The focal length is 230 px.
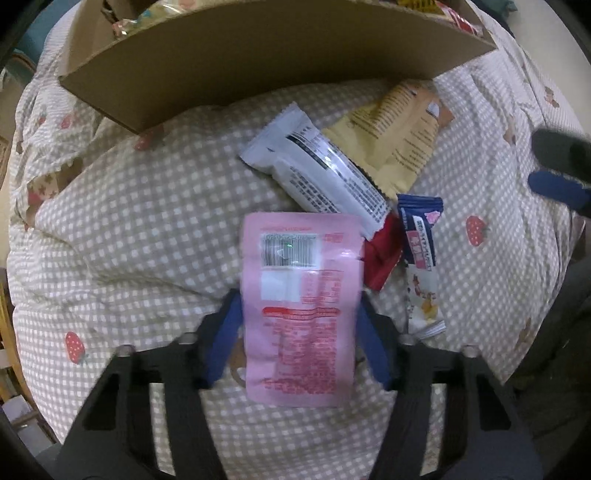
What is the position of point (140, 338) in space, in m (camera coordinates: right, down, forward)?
(-0.088, 0.057, 0.097)

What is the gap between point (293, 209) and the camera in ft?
0.377

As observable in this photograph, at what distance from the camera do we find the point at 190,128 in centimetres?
10.6

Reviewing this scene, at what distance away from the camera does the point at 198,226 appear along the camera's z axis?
10.6cm

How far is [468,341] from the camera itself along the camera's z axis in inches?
4.45

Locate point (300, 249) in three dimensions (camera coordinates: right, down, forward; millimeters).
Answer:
(2, 6, 108)

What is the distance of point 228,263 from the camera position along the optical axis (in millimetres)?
107

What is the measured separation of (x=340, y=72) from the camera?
123 mm

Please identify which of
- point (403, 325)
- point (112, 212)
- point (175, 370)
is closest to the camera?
point (175, 370)

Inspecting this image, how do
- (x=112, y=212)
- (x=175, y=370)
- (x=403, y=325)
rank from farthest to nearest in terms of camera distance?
1. (x=403, y=325)
2. (x=112, y=212)
3. (x=175, y=370)

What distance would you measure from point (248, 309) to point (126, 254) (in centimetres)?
7.2

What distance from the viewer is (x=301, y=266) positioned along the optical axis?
10.7 centimetres

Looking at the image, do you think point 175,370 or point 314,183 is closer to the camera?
point 175,370

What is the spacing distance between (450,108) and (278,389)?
245mm

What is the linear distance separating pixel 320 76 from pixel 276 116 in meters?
0.048

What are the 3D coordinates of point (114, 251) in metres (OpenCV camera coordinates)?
(-0.098, 0.008, 0.093)

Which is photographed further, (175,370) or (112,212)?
(112,212)

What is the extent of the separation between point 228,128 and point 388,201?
9.5 cm

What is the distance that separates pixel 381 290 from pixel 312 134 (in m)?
0.091

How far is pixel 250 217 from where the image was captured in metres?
0.110

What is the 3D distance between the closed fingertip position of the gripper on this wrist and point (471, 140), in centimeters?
19.0

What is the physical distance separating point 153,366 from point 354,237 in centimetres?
10.5

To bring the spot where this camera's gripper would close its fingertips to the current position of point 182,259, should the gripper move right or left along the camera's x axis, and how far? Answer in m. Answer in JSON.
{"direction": "left", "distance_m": 0.057}

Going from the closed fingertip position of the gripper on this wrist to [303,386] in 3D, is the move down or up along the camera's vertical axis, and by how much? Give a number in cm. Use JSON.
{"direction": "down", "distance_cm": 4.4}

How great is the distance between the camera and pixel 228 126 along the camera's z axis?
111mm

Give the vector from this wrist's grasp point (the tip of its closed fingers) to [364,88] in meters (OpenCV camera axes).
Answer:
(0.048, -0.140, 0.000)

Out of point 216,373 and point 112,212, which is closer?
point 216,373
